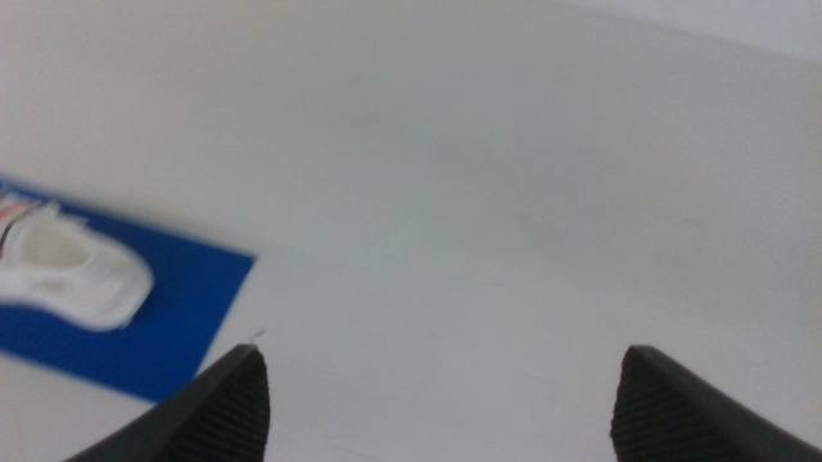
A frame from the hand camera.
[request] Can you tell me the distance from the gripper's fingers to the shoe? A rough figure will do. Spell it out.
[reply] twelve inches
